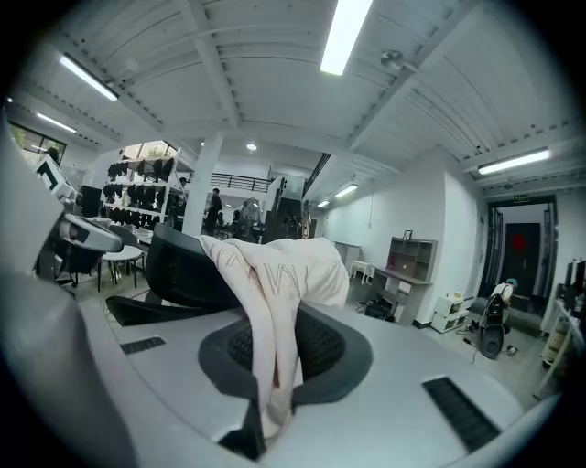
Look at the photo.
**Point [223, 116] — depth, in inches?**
74.2in

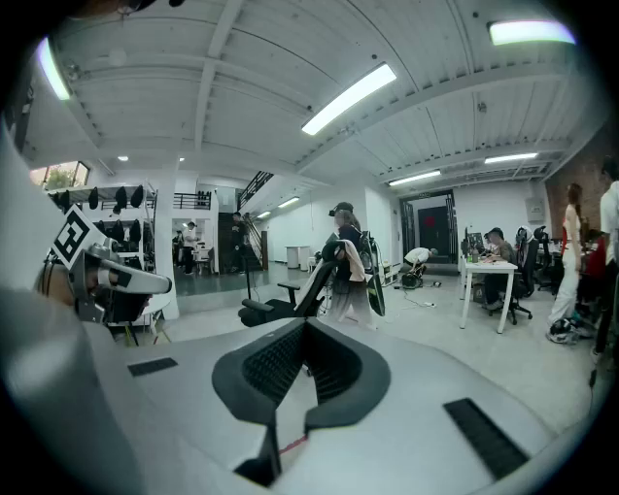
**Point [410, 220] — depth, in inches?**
186.3in

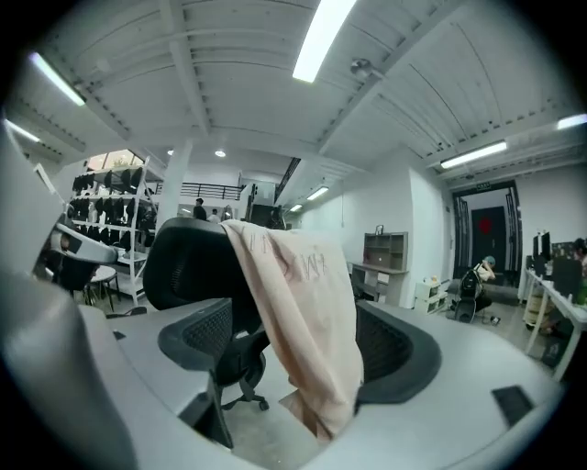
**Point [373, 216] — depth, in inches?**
100.9in

